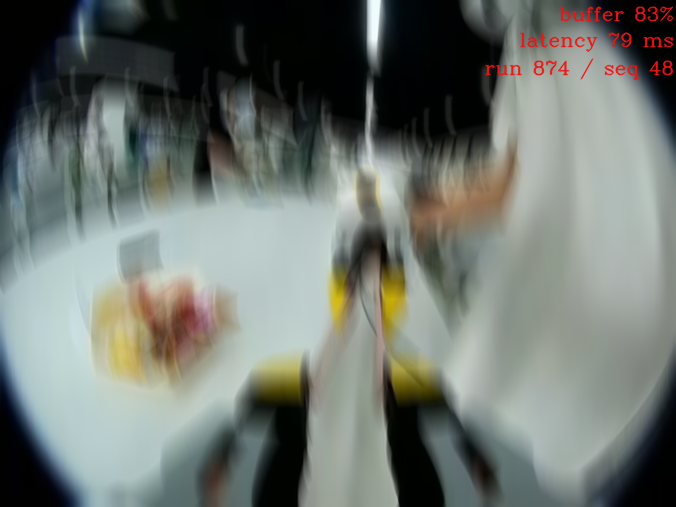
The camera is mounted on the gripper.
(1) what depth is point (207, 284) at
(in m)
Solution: 0.35 m from the camera.
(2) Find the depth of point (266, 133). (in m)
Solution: Roughly 4.62 m from the viewpoint.
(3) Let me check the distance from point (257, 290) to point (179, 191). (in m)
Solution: About 4.43 m, straight-line.
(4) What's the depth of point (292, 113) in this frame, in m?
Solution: The depth is 4.63 m.
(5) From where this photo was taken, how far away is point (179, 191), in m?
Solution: Roughly 3.32 m from the viewpoint.
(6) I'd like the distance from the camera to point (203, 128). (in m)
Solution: Point (203, 128) sits about 3.73 m away.
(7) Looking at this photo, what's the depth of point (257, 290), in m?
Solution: 0.38 m, roughly.
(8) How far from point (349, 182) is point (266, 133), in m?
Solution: ~5.67 m
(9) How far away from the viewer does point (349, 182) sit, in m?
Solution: Estimated at 0.22 m.
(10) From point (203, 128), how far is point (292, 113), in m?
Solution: Roughly 2.23 m in a straight line.
